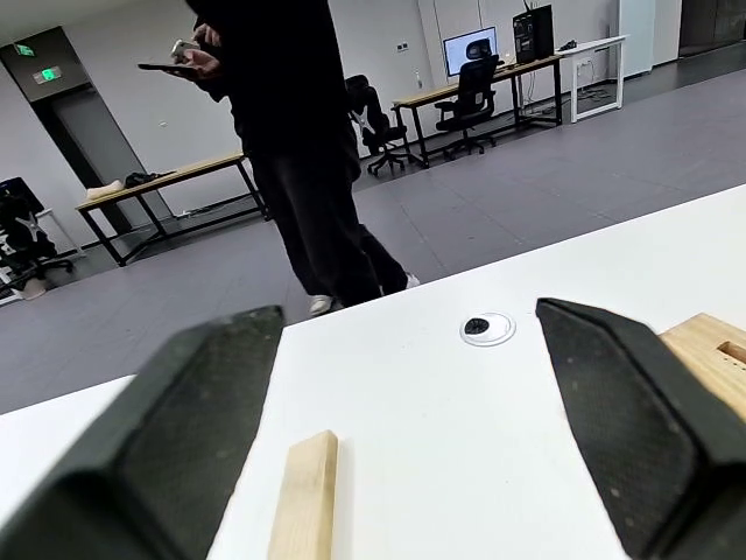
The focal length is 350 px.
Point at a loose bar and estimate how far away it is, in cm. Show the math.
Pixel: (304, 496)
Edge pixels: (280, 494), (334, 497)
Size in the image = sqrt((334 - 280)^2 + (497 - 494)^2) = 54 px
True size: about 4.4 cm
Distance = focal length * true size / size in the image = 350 * 4.4 / 54 = 28.5 cm
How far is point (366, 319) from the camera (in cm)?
46.3
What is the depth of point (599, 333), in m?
0.069
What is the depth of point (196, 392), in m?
0.061
